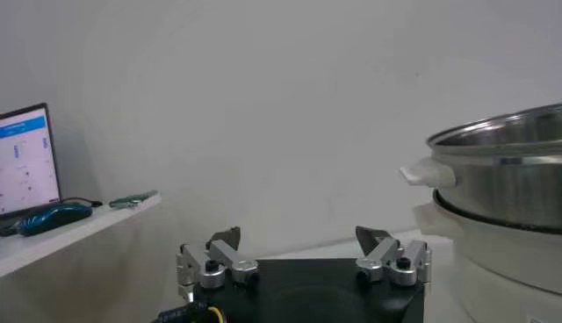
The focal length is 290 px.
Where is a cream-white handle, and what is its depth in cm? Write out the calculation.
Location: (430, 173)
Endpoints: (400, 172), (453, 172)
Size in pixels = 453 - 400 = 53 px
Actual size ≈ 6.0 cm
Depth = focal length * actual size / size in pixels = 290 * 6.0 / 53 = 32.8 cm
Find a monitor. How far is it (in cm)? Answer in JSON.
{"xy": [30, 190], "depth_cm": 64.9}
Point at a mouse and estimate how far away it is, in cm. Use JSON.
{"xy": [49, 217], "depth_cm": 44.3}
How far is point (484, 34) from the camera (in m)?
0.562
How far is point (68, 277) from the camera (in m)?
0.794
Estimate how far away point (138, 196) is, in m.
0.561
